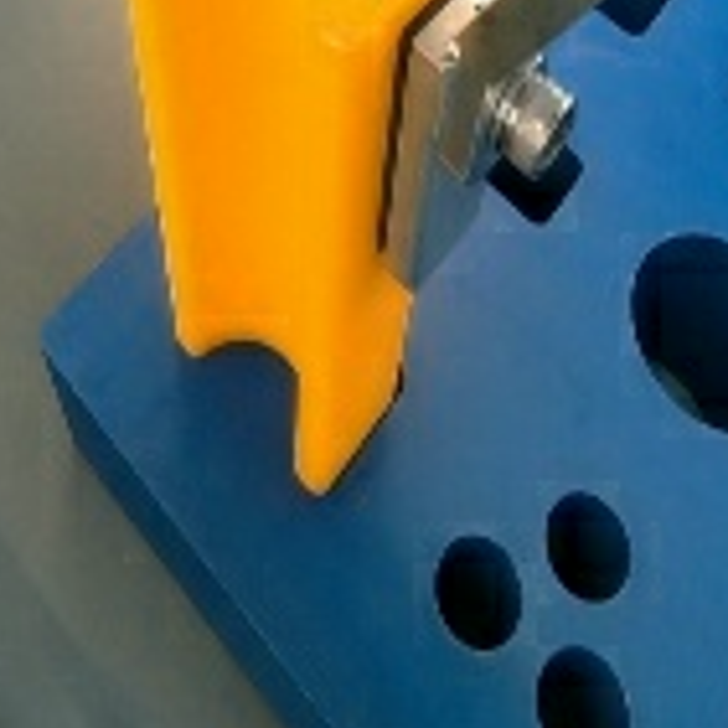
Tell me how far it is between the surface at 286,105 and the surface at 23,591. (Unit: metres) Just the number.
0.139
Could you check which is nearer to the camera, the surface at 296,420 or the surface at 286,105?
surface at 286,105
What margin of depth does the surface at 616,296 have over the surface at 539,658, in metres? Just the number.
0.034
